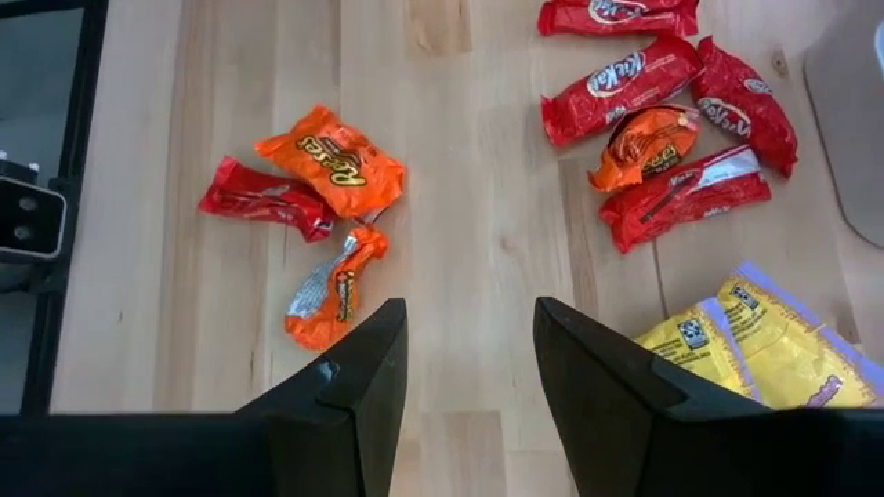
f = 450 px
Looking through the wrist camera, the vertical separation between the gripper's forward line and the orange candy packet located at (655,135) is 27 mm up.
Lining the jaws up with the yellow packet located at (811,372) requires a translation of 155 mm right and 67 mm down.
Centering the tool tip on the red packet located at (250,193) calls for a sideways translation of 124 mm left.
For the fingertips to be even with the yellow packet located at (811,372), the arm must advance 71 mm.
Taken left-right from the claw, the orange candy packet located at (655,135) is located 102 mm right.
